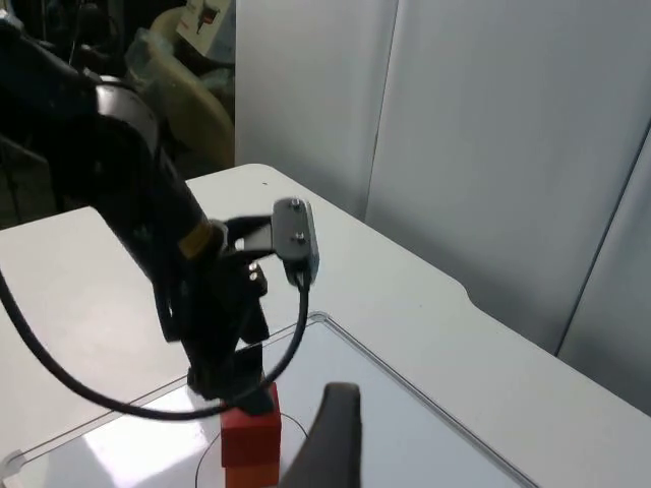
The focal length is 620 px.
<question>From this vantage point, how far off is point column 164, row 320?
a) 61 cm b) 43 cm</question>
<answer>b)</answer>
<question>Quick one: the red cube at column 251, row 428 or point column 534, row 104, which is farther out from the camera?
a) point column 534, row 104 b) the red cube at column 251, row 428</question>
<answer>a)</answer>
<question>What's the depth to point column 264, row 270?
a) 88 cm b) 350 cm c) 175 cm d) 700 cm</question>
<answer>a)</answer>
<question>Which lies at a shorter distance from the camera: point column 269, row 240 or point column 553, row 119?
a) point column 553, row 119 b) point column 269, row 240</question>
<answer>b)</answer>
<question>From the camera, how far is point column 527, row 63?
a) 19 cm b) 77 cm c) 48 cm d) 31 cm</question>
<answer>b)</answer>
